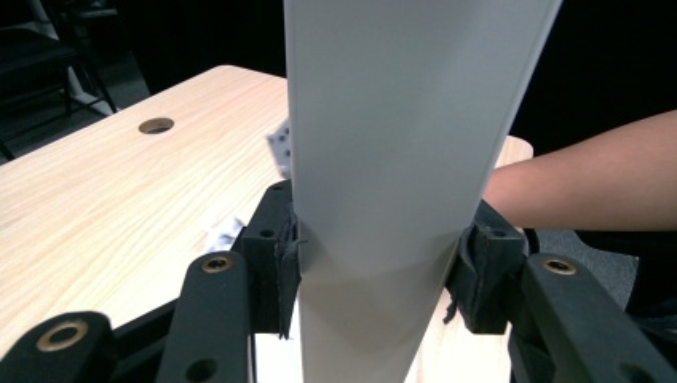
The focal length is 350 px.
Q1. Give the depth of the surface at (98,117) relative to the camera.
[A] 545.2cm
[B] 161.9cm
[C] 1000.3cm
[D] 297.1cm
A1. B

Q2. Let me know the depth of the surface at (82,187).
[A] 110.0cm
[B] 40.3cm
[C] 24.4cm
[D] 66.6cm
A2. B

Q3. Is the surface at (345,94) more than 3cm from where the picture was taken?
[A] Yes
[B] No
A3. A

Q4. Estimate the camera's range to the surface at (411,244).
[A] 8.5cm
[B] 15.3cm
A4. A

